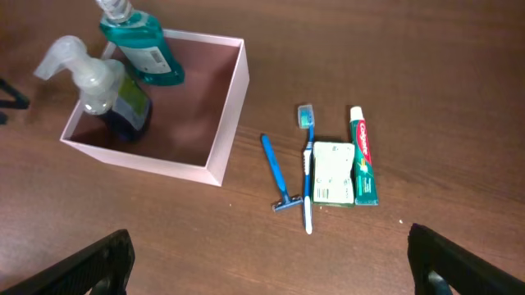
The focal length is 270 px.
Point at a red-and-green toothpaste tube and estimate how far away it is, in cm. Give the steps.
Pixel: (363, 170)
Endpoints: (358, 106), (367, 205)
Size in the image = sqrt((367 - 358)**2 + (205 - 106)**2) = 99 px
Actual size ~ 14.6 cm
Depth = focal length * actual size / size in the image = 270 * 14.6 / 99 = 39.8 cm
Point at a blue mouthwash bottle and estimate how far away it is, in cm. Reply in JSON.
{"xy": [130, 28], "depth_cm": 33.2}
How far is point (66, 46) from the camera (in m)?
0.276
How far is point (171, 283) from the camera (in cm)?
34.8
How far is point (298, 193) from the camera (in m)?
0.381
